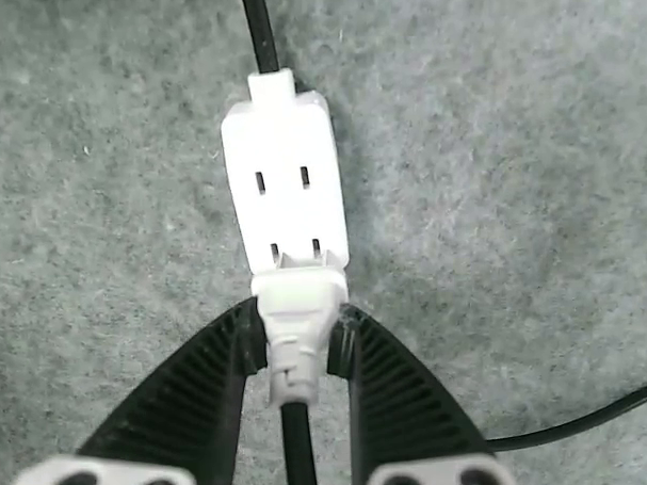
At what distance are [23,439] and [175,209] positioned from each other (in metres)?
0.130

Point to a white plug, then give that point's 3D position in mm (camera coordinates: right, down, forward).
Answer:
(296, 305), at (-7, 15, 118)

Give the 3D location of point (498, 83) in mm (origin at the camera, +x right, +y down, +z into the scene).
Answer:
(49, -45, 135)

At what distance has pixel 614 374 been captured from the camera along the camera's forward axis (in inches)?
7.16

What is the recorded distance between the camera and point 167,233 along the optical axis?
158mm

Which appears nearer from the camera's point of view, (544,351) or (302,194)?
(302,194)

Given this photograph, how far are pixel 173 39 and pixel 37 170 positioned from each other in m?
0.060

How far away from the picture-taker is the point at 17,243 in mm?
161

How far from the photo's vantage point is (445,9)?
127mm

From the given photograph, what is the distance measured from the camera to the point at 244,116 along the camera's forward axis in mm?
123

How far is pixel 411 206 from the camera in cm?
15.2

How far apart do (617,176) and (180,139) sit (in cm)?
13.3

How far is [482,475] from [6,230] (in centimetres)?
15.8

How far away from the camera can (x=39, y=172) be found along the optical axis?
149 mm

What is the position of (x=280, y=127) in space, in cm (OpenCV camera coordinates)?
(-1.1, -2.9, 12.3)

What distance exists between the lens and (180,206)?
0.153 m

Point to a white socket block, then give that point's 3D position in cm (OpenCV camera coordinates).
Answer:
(287, 187), at (-1.0, -1.5, 12.8)

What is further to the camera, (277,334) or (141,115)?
(141,115)

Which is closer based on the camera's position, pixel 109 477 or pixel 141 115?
pixel 109 477
